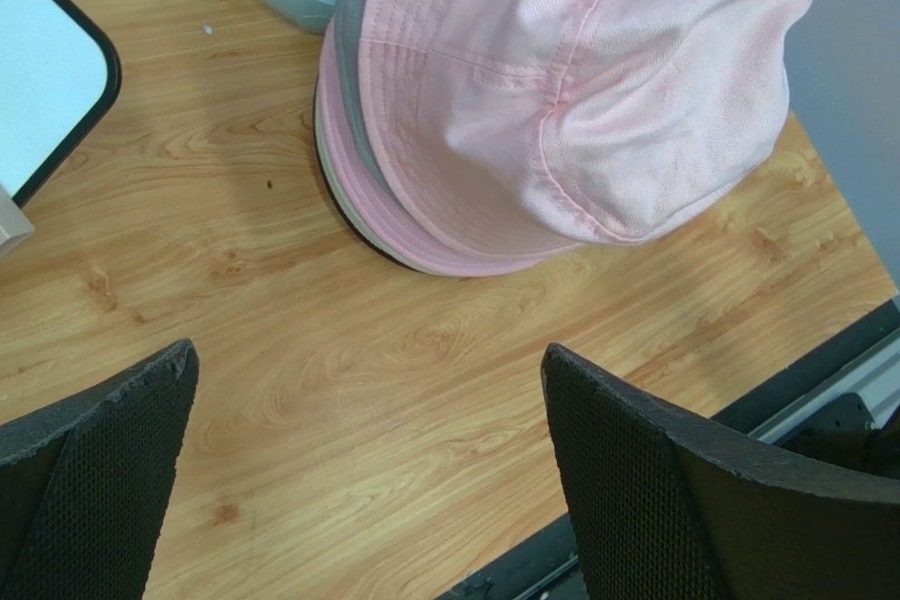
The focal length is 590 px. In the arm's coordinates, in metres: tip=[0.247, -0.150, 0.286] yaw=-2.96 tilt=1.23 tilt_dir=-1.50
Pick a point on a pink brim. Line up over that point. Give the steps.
Pink brim: pixel (409, 240)
Spot straight below the gripper: (248, 435)
Error right in the image ≈ 0.092 m
Error up in the image ≈ 0.129 m
Image right, in the arm's axes = (cos(yaw), sin(yaw)) = (cos(-2.96), sin(-2.96)) = (-0.984, -0.181)
Image up, in the arm's axes = (-sin(yaw), cos(yaw)) = (0.181, -0.984)
Move = error right × image right + error up × image up = 0.092 × (-0.984, -0.181) + 0.129 × (0.181, -0.984) = (-0.067, -0.144) m
New position = tip + move = (0.247, -0.150) + (-0.067, -0.144) = (0.180, -0.294) m
Length of the move = √((-0.067)² + (-0.144)²) = 0.159 m
Lined up already (within 0.02 m)? 0.159 ≥ 0.02, so no
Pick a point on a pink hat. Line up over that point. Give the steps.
Pink hat: pixel (574, 97)
Spot straight below the gripper: (248, 435)
Error right in the image ≈ 0.101 m
Error up in the image ≈ 0.126 m
Image right, in the arm's axes = (cos(yaw), sin(yaw)) = (cos(-2.96), sin(-2.96)) = (-0.984, -0.181)
Image up, in the arm's axes = (-sin(yaw), cos(yaw)) = (0.181, -0.984)
Move = error right × image right + error up × image up = 0.101 × (-0.984, -0.181) + 0.126 × (0.181, -0.984) = (-0.077, -0.142) m
New position = tip + move = (0.247, -0.150) + (-0.077, -0.142) = (0.170, -0.292) m
Length of the move = √((-0.077)² + (-0.142)²) = 0.162 m
Lined up already (within 0.02 m)? 0.162 ≥ 0.02, so no
